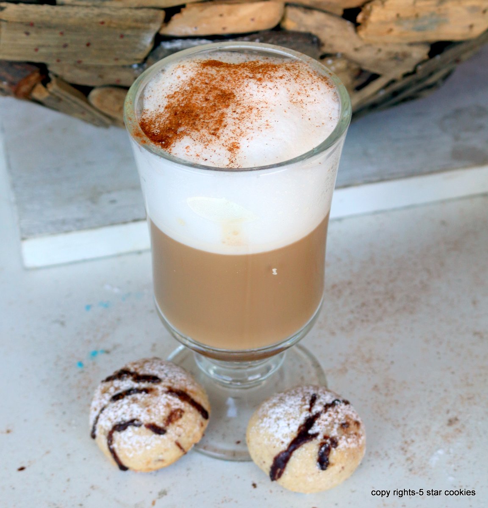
### The weathered wood plank at [261, 36] is further than the footed glass mug at [239, 258] by how much?
(A) 4.2cm (B) 7.7cm
B

### The rim of glass at [233, 45] is further than the milk foam at [247, 192] by how much?
(A) 5.2cm (B) 2.6cm
A

### The spot at pixel [51, 132] is further than the cappuccino at [236, 190] by how much?
(A) 22.7cm (B) 35.5cm
A

### Which lies at a shorter distance from the camera: the round cookie at [148, 415] or the spot at pixel [417, 213]?
(A) the spot at pixel [417, 213] (B) the round cookie at [148, 415]
B

### How far does the spot at pixel [167, 153] lie from the point of view of this shot?
(A) 19.1cm (B) 34.1cm
B

### How far does the camera sit from the spot at pixel [306, 432]?
(A) 37.8cm (B) 82.7cm (C) 25.5cm (D) 55.9cm
A

### Distance of the rim of glass at [233, 45] relative to the round cookie at [148, 415]?
(A) 14.8cm (B) 6.8cm
A

